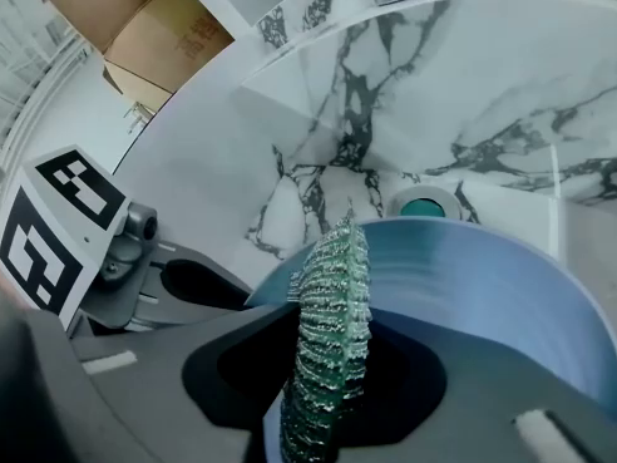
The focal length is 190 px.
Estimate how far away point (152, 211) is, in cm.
11.2
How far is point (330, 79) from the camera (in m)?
0.12
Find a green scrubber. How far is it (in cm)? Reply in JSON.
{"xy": [324, 324], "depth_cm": 7.5}
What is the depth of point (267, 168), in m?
0.25
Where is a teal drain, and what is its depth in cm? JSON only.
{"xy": [424, 202], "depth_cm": 14.7}
